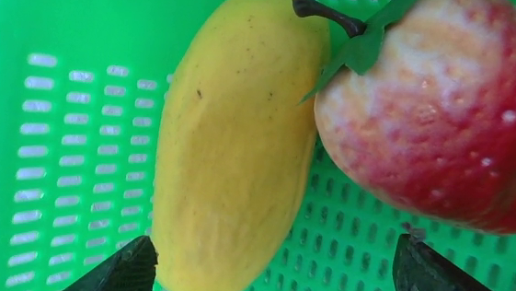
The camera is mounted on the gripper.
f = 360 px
| the red apple offset left or right | right by 3.7 centimeters |
| gap fingertips the yellow mango | 3.6 centimeters |
